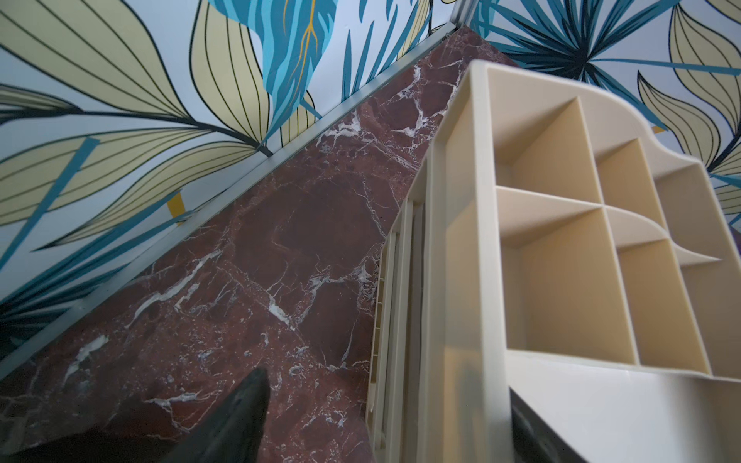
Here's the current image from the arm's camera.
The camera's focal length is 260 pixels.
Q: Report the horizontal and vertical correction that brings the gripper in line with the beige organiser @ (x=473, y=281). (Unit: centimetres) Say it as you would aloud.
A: Three centimetres to the right, then four centimetres up.
